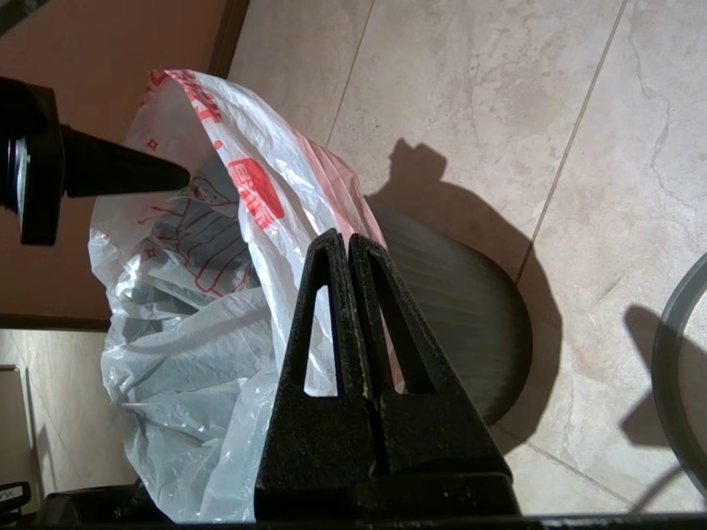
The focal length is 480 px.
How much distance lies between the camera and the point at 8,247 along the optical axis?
0.676m

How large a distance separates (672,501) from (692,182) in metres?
0.236

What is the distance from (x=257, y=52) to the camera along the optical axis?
78.1 centimetres

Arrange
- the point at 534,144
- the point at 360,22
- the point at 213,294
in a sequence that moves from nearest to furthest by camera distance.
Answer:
the point at 213,294
the point at 534,144
the point at 360,22

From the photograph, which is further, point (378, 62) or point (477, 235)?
point (378, 62)

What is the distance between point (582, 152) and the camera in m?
0.428

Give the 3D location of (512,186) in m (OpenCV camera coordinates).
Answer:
(0.150, -0.075, 0.467)

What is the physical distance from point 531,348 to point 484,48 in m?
0.315

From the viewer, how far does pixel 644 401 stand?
380 millimetres

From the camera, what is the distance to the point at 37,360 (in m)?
1.361

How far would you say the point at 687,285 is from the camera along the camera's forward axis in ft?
1.213

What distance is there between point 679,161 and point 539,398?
21.9cm

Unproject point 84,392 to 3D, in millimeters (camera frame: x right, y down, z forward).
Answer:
(-654, 310, 1093)

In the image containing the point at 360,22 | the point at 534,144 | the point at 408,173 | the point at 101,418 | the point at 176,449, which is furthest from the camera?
the point at 101,418

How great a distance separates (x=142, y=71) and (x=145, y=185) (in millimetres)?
556

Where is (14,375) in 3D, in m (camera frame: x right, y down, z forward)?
(-1.111, 0.363, 1.451)

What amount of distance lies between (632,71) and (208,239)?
375 millimetres

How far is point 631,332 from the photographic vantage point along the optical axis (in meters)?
0.390

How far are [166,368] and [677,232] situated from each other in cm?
40.2

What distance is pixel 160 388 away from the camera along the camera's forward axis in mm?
348

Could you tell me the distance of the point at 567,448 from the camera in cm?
40.9

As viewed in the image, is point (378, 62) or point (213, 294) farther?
point (378, 62)
